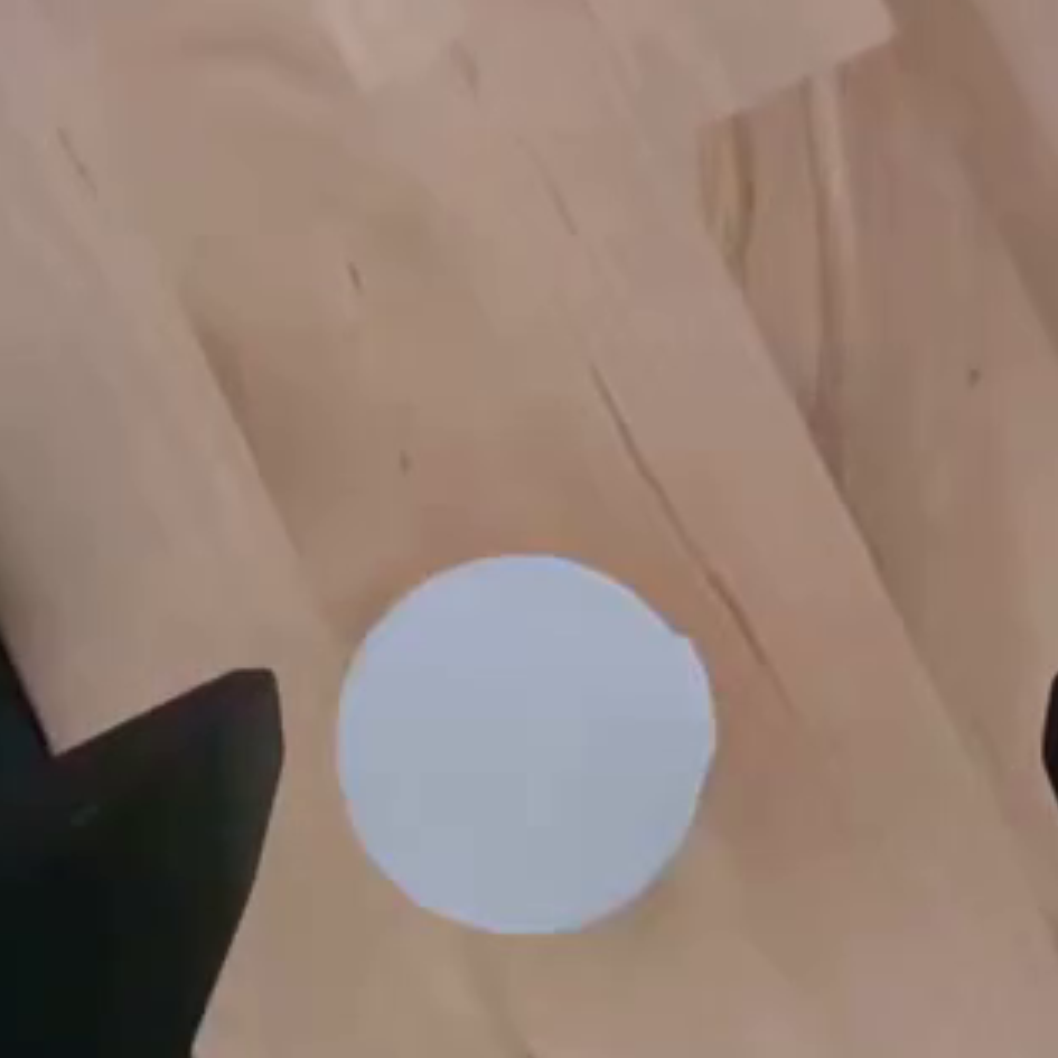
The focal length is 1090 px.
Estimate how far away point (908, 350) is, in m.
0.20
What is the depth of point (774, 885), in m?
0.19
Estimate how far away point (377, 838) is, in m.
0.13
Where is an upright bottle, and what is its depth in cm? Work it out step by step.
Location: (525, 740)
Endpoints: (525, 555), (525, 932)
Span in the image = 932 - 555 = 377 px
Real span ≈ 4.4 cm
Depth = focal length · real span / span in the image = 1090 · 4.4 / 377 = 12.7 cm
